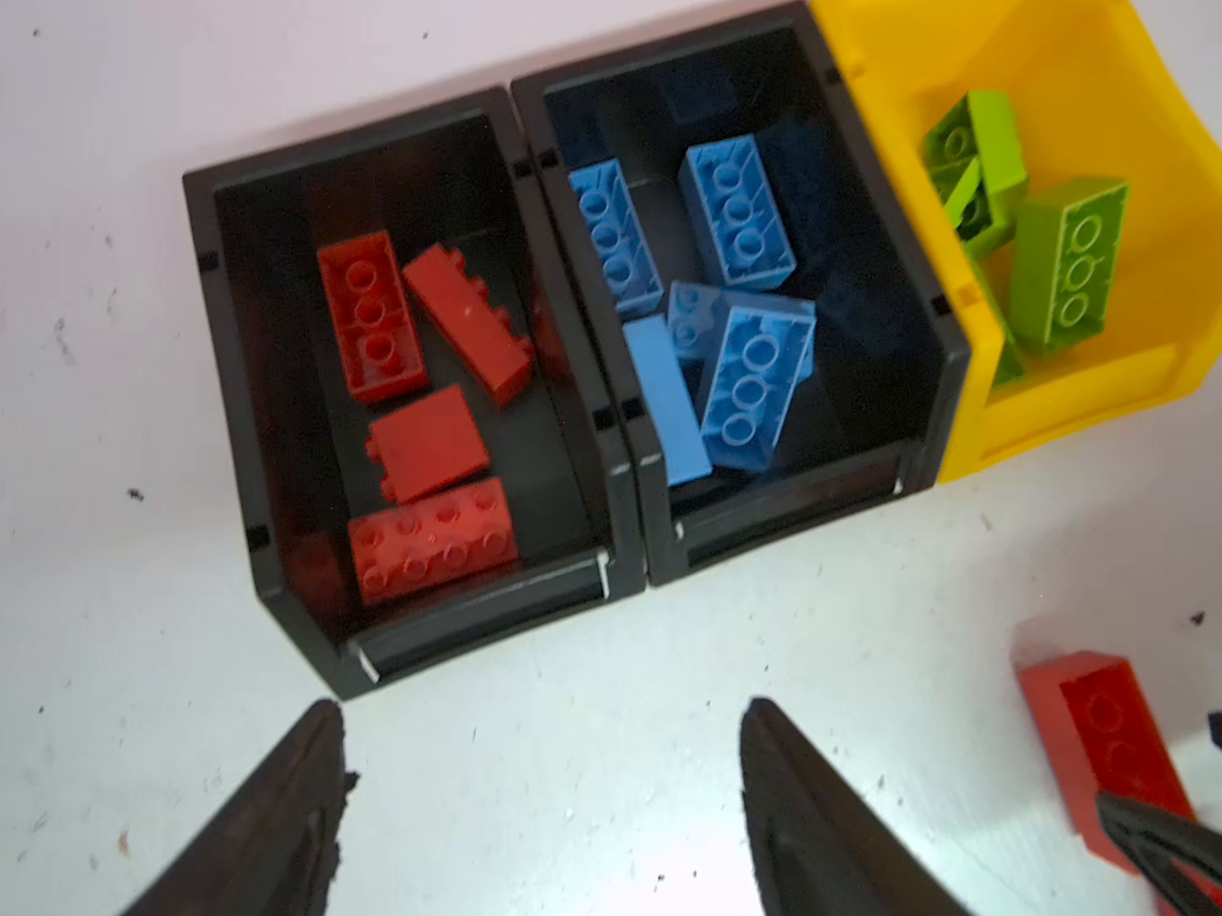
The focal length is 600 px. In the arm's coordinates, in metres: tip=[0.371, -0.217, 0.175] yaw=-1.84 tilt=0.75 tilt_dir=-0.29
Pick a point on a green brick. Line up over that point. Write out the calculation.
Green brick: pixel (1069, 219)
Going straight down, the gripper lands at: (526, 649)
Gap right in the image: about 0.221 m
Gap up in the image: about 0.155 m
Image right, in the arm's axes = (cos(yaw), sin(yaw)) = (cos(-1.84), sin(-1.84)) = (-0.266, -0.964)
Image up, in the arm's axes = (-sin(yaw), cos(yaw)) = (0.964, -0.266)
Move = gap right * image right + gap up * image up = 0.221 * (-0.266, -0.964) + 0.155 * (0.964, -0.266) = (0.091, -0.254) m
New position = tip + move = (0.371, -0.217) + (0.091, -0.254) = (0.462, -0.471) m
Length of the move = sqrt(0.091^2 + (-0.254)^2) = 0.270 m
Lined up before the move (within 0.02 m)? 0.270 >= 0.02, so no
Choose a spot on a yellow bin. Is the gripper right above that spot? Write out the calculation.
Yellow bin: pixel (1015, 19)
Going straight down, the gripper lands at: (526, 649)
Gap right in the image: about 0.215 m
Gap up in the image: about 0.245 m
Image right, in the arm's axes = (cos(yaw), sin(yaw)) = (cos(-1.84), sin(-1.84)) = (-0.266, -0.964)
Image up, in the arm's axes = (-sin(yaw), cos(yaw)) = (0.964, -0.266)
Move = gap right * image right + gap up * image up = 0.215 * (-0.266, -0.964) + 0.245 * (0.964, -0.266) = (0.179, -0.272) m
New position = tip + move = (0.371, -0.217) + (0.179, -0.272) = (0.550, -0.489) m
Length of the move = sqrt(0.179^2 + (-0.272)^2) = 0.326 m
Lined up (within 0.02 m)? 0.326 >= 0.02, so no
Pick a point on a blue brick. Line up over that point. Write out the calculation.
Blue brick: pixel (736, 226)
Going straight down, the gripper lands at: (526, 649)
Gap right in the image: about 0.093 m
Gap up in the image: about 0.167 m
Image right, in the arm's axes = (cos(yaw), sin(yaw)) = (cos(-1.84), sin(-1.84)) = (-0.266, -0.964)
Image up, in the arm's axes = (-sin(yaw), cos(yaw)) = (0.964, -0.266)
Move = gap right * image right + gap up * image up = 0.093 * (-0.266, -0.964) + 0.167 * (0.964, -0.266) = (0.136, -0.134) m
New position = tip + move = (0.371, -0.217) + (0.136, -0.134) = (0.507, -0.351) m
Length of the move = sqrt(0.136^2 + (-0.134)^2) = 0.191 m
Lined up before the move (within 0.02 m)? 0.191 >= 0.02, so no
